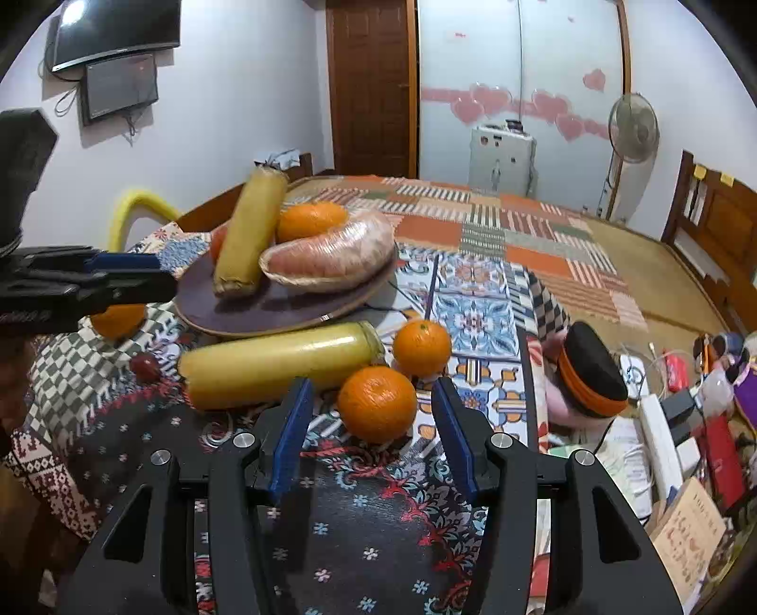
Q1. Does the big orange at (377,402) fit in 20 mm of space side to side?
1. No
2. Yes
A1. 1

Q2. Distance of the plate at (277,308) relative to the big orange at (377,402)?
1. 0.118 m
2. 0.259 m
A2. 1

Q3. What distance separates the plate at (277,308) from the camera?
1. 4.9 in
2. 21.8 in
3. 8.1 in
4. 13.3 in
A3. 3

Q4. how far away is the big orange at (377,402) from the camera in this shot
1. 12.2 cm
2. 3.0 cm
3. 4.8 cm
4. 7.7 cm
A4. 1

